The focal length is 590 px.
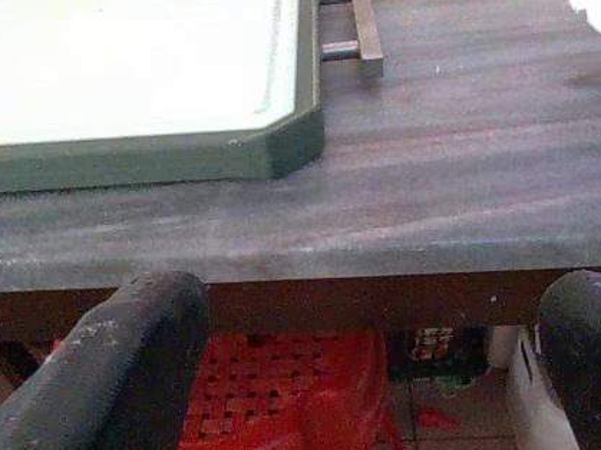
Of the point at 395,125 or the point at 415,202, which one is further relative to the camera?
the point at 395,125

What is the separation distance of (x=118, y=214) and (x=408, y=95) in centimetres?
14.9

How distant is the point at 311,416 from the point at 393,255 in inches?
11.43

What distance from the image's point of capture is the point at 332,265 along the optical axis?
21.2cm

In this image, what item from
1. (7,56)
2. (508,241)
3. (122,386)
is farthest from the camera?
(7,56)

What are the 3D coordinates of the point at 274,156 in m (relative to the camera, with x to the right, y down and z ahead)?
(-0.010, -0.027, 0.235)

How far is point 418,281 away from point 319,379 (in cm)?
28.2

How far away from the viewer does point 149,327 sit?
77 mm

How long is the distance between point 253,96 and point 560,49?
6.96 inches

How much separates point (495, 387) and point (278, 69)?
832 mm

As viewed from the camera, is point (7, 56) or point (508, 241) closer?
point (508, 241)

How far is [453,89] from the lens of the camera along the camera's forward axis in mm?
290

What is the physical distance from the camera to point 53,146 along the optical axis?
0.24 metres

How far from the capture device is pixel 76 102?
26.7 centimetres

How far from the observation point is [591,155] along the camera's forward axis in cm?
23.6

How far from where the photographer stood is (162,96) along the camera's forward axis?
26.4 centimetres

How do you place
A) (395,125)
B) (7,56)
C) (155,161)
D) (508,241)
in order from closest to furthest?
(508,241), (155,161), (395,125), (7,56)

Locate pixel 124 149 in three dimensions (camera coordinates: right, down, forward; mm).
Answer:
(-69, -29, 235)

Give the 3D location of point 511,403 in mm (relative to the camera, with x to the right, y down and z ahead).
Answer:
(339, 288, 891)

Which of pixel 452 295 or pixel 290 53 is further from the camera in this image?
pixel 290 53

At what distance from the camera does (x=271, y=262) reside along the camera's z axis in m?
0.21

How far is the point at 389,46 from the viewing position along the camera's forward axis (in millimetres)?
337

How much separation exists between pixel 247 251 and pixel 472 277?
0.08 m
